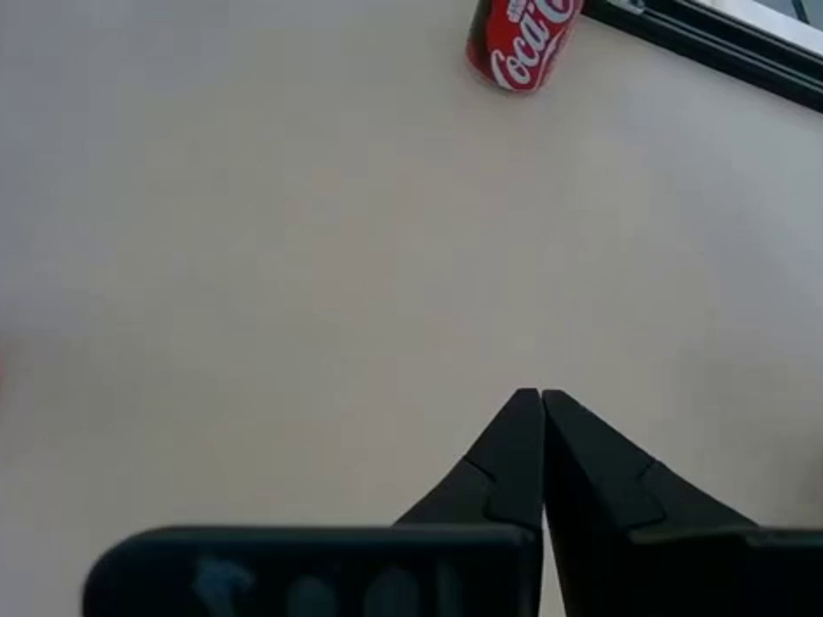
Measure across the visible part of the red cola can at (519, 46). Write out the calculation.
True size ≈ 6.6 cm
Endpoints: (467, 46), (561, 46)
Size in the image = 561 − 467 = 94 px
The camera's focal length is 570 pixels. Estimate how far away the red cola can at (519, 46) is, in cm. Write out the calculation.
Distance from the camera = focal length × true size ÷ size in the image = 570 × 6.6 ÷ 94 = 40.0 cm
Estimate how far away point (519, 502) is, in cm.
6.3
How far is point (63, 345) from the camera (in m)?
0.23
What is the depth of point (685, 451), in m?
0.30
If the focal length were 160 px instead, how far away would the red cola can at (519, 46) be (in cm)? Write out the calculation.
Distance from the camera = focal length × true size ÷ size in the image = 160 × 6.6 ÷ 94 = 11.2 cm
